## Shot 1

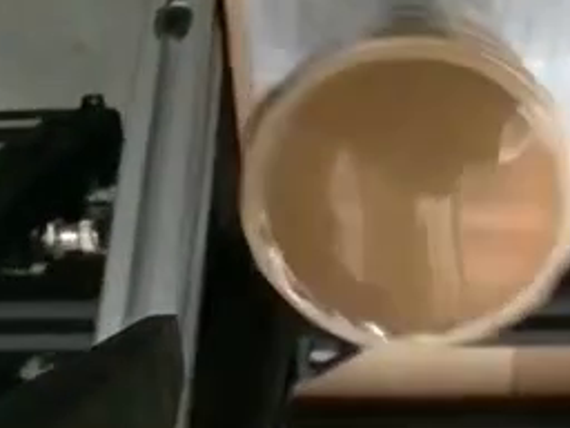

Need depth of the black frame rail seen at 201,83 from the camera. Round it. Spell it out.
twenty-three centimetres
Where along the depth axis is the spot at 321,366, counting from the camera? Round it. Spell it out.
twenty-eight centimetres
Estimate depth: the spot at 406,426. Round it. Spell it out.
twenty-eight centimetres
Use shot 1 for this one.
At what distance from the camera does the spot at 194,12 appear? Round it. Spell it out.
twenty-three centimetres
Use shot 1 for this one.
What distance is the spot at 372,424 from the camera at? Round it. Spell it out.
twenty-eight centimetres
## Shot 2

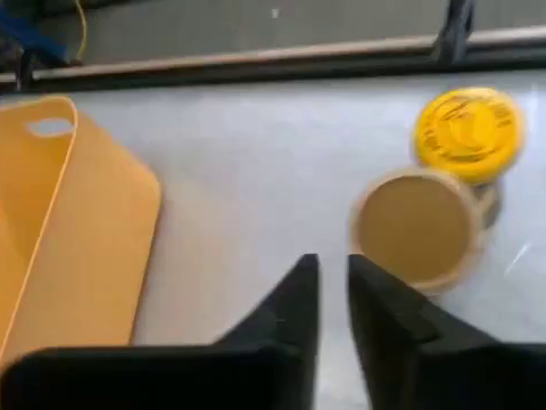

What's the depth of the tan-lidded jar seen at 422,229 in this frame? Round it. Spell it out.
sixteen centimetres
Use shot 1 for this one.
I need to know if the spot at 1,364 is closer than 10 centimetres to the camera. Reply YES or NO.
NO
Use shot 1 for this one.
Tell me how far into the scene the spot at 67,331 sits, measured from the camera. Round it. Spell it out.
twenty-nine centimetres
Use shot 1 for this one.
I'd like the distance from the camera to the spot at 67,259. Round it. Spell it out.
thirty-two centimetres
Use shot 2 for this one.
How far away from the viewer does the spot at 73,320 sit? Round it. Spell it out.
twenty-nine centimetres
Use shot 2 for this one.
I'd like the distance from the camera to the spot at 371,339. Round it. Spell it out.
eight centimetres
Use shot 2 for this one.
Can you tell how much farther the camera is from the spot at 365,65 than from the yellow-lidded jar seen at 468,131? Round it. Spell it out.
sixteen centimetres
